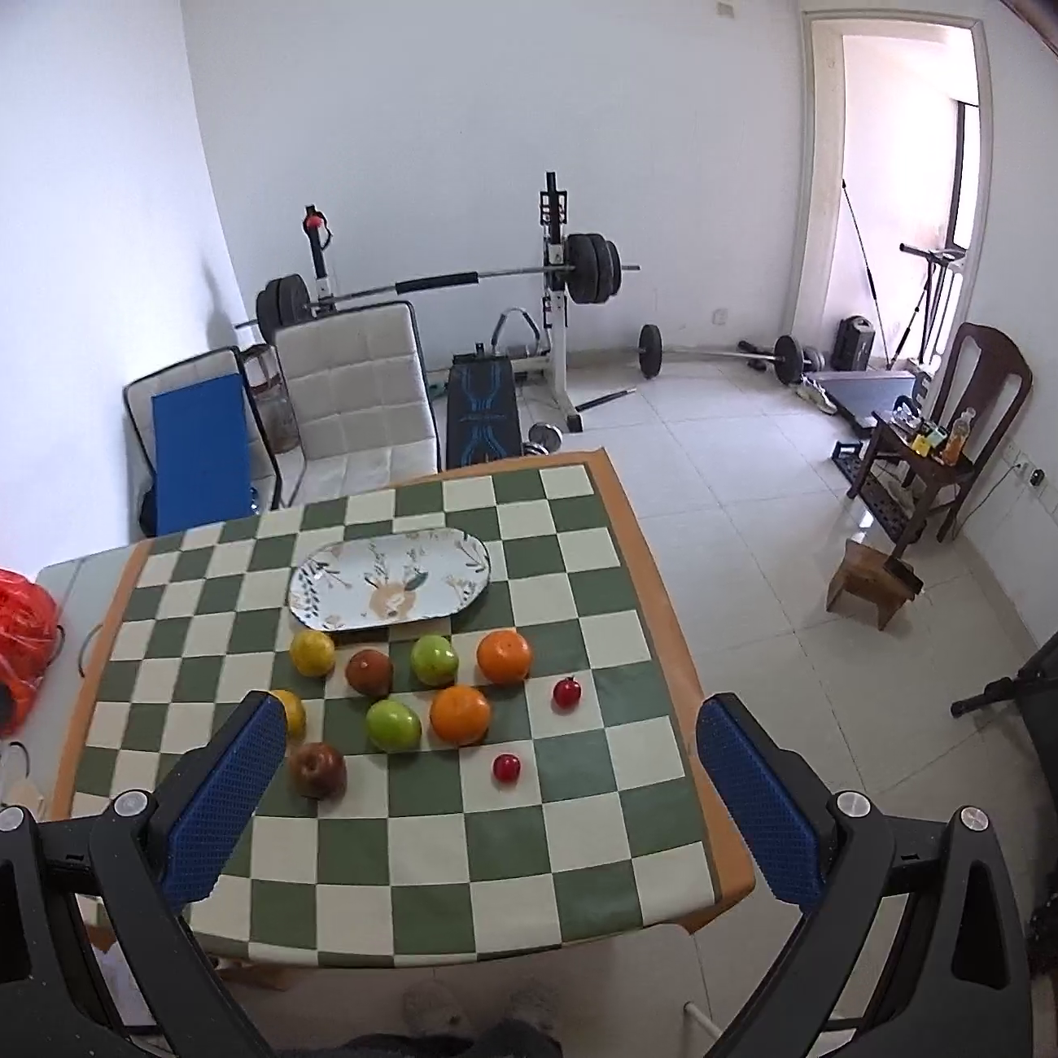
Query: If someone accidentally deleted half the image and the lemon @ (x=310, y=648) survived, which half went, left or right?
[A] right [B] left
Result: [A] right
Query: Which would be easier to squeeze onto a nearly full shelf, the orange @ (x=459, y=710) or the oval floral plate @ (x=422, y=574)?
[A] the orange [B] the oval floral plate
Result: [A] the orange
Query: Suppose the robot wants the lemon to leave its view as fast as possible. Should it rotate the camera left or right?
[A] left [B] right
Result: [B] right
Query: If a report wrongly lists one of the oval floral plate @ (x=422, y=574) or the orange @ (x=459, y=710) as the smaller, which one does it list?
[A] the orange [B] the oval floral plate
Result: [B] the oval floral plate
